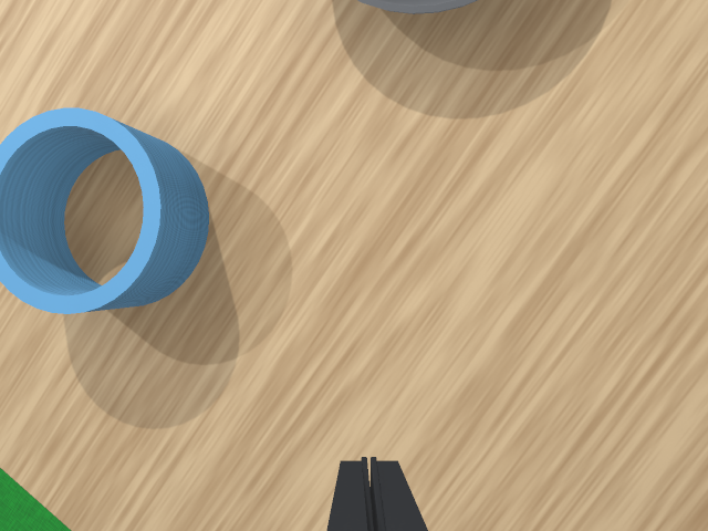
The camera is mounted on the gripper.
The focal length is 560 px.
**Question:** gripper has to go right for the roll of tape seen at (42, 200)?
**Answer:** nope

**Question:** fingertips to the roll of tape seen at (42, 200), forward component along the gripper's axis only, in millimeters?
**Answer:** 186 millimeters

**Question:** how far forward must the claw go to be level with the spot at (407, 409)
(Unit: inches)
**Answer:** 5.8 inches

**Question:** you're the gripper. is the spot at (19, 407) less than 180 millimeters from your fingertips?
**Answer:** nope

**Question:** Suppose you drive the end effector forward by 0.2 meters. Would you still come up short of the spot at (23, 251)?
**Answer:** nope

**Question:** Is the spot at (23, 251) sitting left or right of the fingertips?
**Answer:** left

